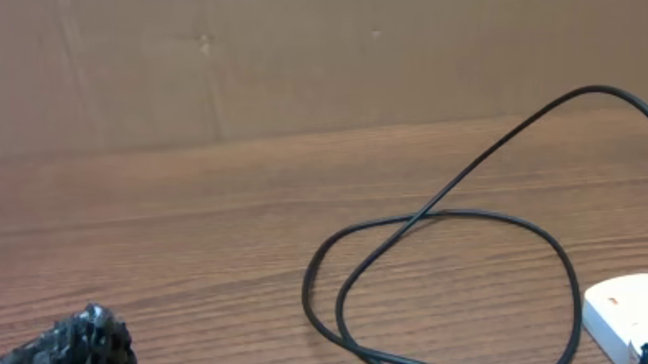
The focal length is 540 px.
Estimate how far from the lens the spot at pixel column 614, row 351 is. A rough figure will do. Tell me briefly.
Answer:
Looks like 295 millimetres.
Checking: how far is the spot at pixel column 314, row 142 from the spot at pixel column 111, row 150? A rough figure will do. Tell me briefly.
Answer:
It comes to 251 millimetres.
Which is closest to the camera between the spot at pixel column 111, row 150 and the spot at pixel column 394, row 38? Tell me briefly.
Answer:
The spot at pixel column 394, row 38, it seems.
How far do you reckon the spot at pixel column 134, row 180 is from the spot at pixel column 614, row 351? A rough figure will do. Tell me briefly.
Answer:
My estimate is 485 millimetres.
